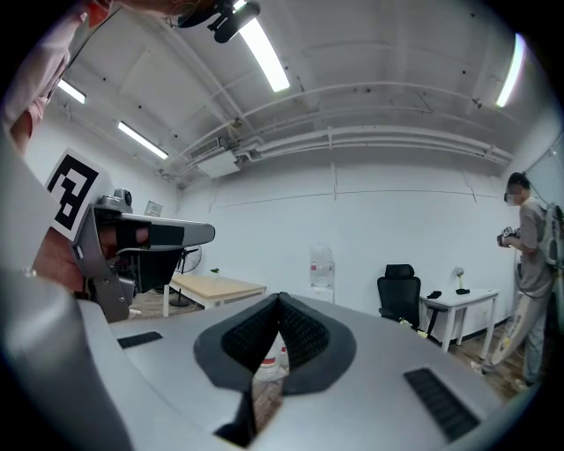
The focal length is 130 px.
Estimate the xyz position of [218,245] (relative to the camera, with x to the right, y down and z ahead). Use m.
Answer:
(-1.185, 0.302, 2.313)

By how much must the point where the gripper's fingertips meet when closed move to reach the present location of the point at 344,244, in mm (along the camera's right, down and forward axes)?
(761, 138, 1450)

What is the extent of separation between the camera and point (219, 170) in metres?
2.468

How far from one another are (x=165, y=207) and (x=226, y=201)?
2.227m

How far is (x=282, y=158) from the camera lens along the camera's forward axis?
236.8 centimetres

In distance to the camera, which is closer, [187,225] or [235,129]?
[187,225]

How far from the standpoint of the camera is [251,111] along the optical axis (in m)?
1.397

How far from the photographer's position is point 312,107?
5.480 feet

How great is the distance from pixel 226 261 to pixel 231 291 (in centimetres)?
103.1

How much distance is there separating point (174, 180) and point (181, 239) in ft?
14.897

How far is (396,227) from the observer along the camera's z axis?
1.357m

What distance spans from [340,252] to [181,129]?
3626 mm

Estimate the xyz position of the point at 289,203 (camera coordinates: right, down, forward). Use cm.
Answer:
(9.8, -38.5, 201.3)

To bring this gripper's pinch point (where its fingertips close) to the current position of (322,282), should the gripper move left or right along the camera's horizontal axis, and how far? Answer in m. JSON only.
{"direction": "right", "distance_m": 0.432}

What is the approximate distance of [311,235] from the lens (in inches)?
68.72

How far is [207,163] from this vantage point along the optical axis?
2263 millimetres

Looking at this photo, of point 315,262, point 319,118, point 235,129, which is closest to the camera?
point 315,262

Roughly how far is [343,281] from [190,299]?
287.8cm

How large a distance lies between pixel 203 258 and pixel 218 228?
0.684 m

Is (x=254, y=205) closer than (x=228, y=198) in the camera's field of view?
Yes

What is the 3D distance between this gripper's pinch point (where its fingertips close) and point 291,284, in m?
1.692

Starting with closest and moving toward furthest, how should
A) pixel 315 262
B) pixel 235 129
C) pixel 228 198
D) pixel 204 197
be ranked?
pixel 315 262
pixel 235 129
pixel 228 198
pixel 204 197

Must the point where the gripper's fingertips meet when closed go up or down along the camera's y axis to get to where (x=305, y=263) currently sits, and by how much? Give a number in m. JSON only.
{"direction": "down", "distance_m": 0.395}

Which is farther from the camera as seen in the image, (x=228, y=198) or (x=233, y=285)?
(x=228, y=198)

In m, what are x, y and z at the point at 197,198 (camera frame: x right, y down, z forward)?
(-2.215, -0.791, 3.072)

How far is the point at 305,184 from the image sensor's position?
79.43 inches

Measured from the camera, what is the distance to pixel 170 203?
10.432ft
